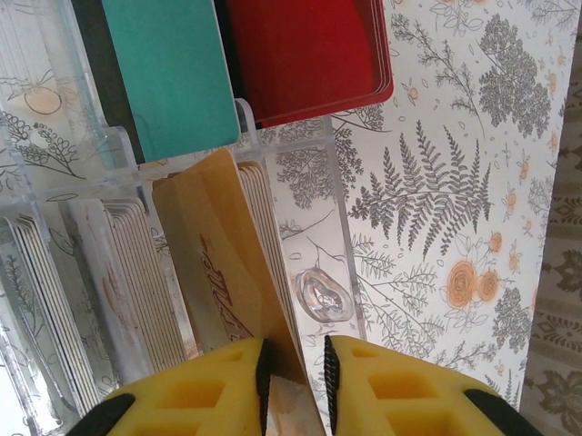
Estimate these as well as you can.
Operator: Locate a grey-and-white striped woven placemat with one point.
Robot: I can't spot any grey-and-white striped woven placemat.
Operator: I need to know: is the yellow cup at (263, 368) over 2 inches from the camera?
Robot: I don't see the yellow cup anywhere in the frame.
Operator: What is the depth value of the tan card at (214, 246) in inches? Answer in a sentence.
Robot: The depth is 3.8 inches.
